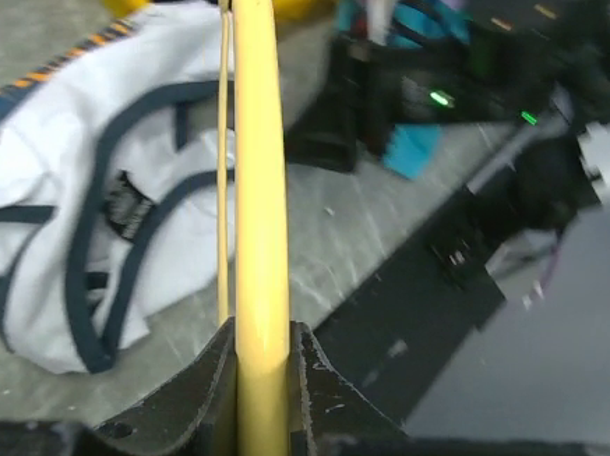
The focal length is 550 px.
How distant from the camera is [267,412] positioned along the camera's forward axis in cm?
8.3

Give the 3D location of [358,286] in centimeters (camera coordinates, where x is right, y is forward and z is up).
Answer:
(5.2, 53.6, -5.8)

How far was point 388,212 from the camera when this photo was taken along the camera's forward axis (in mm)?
591

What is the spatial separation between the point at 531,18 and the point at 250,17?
0.20 meters

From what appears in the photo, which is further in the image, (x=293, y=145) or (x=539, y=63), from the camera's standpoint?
(x=293, y=145)

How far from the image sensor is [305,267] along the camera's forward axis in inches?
20.23

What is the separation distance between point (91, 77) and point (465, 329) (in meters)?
0.43

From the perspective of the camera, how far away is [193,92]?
1.459 ft

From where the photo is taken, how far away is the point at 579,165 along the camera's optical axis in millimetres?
513

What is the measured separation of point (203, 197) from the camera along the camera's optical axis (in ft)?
1.53

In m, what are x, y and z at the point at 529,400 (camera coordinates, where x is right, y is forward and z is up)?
(0.244, 0.584, -0.188)

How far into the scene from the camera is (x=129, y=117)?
0.41 meters

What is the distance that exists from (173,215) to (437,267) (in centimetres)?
29.6

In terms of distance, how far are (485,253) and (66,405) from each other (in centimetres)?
45.7

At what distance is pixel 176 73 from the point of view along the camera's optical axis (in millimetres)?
440

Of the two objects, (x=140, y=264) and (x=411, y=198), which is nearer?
(x=140, y=264)

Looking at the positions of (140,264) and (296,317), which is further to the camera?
(296,317)
